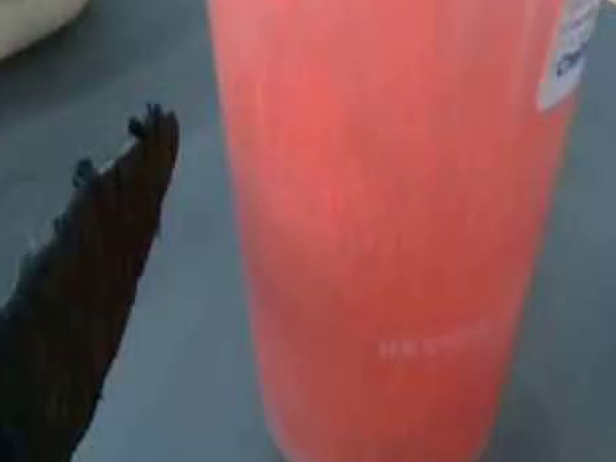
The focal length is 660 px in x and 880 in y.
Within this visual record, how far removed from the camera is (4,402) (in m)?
0.085

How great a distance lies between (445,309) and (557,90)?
33 millimetres

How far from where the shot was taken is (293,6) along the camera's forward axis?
0.269ft

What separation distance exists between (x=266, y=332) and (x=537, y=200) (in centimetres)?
5.5

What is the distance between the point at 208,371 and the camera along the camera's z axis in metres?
0.167

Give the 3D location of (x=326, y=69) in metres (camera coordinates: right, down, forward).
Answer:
(0.003, -0.016, 0.085)

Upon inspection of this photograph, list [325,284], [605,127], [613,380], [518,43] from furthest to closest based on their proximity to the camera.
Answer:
[605,127]
[613,380]
[325,284]
[518,43]

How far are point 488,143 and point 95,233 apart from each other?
2.33 inches

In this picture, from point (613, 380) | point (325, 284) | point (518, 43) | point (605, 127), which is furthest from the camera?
point (605, 127)

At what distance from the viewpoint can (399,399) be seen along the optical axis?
12.0cm

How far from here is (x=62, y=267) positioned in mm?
96

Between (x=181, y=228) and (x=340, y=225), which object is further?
(x=181, y=228)

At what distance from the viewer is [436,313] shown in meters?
0.108

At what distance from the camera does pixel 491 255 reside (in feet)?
0.343

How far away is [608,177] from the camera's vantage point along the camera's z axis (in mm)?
210

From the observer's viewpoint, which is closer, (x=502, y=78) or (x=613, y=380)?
(x=502, y=78)

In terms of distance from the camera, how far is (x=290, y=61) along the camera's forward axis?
0.088 metres

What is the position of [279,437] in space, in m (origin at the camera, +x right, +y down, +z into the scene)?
(-0.005, 0.033, 0.146)

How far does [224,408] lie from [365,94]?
91 mm

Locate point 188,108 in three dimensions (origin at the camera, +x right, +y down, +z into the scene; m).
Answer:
(-0.041, -0.032, 0.232)

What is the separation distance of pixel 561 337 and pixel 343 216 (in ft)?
0.322

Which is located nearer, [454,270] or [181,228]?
[454,270]

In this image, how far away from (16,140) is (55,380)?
0.145 m
